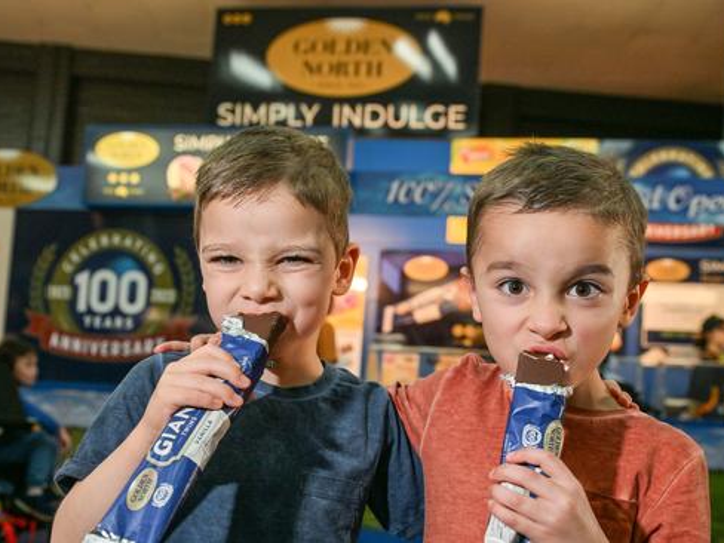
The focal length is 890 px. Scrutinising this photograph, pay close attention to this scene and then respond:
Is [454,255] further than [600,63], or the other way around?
[600,63]

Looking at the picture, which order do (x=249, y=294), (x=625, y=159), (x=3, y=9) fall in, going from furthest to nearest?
(x=3, y=9) → (x=625, y=159) → (x=249, y=294)

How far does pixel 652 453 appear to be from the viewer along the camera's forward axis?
3.93ft

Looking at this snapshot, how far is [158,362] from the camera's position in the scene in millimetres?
1278

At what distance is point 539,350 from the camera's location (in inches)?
43.1

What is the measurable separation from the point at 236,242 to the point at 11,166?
615 cm

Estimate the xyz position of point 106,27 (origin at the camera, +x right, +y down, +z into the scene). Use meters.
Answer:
(-2.44, -2.33, 8.57)

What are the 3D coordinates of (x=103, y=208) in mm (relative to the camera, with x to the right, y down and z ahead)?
(-1840, -449, 6400)

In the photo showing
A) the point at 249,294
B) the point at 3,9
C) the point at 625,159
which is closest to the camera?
the point at 249,294

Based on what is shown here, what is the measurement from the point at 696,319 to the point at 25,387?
4.97m

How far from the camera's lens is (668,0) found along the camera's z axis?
6.90 meters

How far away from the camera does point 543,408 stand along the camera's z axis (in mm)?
988

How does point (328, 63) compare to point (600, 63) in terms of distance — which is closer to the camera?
point (328, 63)

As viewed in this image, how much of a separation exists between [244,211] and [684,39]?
7.35 meters

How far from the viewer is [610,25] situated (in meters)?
7.45

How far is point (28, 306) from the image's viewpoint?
6.63 meters

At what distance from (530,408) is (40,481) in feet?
15.1

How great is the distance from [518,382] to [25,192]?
6355 mm

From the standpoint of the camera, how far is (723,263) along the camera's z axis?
6.55 metres

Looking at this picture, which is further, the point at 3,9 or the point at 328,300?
the point at 3,9

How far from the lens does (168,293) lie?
6.43 metres

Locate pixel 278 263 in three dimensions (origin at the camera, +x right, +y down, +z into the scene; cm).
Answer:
(-11, -1, 119)

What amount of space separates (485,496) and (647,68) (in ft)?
26.6
